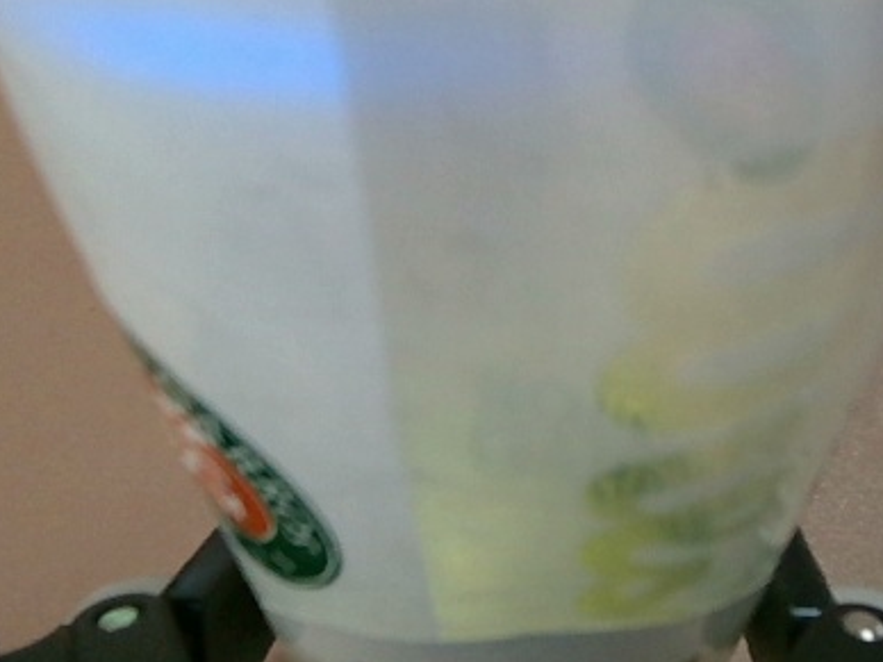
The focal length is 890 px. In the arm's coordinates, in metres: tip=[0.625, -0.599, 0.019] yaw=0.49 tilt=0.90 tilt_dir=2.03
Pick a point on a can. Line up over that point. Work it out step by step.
Can: at (522, 164)
Where the gripper would land: (520, 597)
Error right in the image ≈ 0.004 m
Error up in the image ≈ -0.031 m (as if seen from straight overhead; perspective puts the point's pixel above the landing spot)
Image right, in the arm's axes = (cos(yaw), sin(yaw)) = (cos(0.49), sin(0.49)) = (0.882, 0.471)
Image up, in the arm's axes = (-sin(yaw), cos(yaw)) = (-0.471, 0.882)
Move = error right × image right + error up × image up = 0.004 × (0.882, 0.471) + (-0.031) × (-0.471, 0.882) = (0.018, -0.025) m
New position = tip + move = (0.625, -0.599) + (0.018, -0.025) = (0.643, -0.624) m
Length of the move = √(0.018² + (-0.025)²) = 0.031 m
Lined up before moving (within 0.02 m)? 0.031 ≥ 0.02, so no
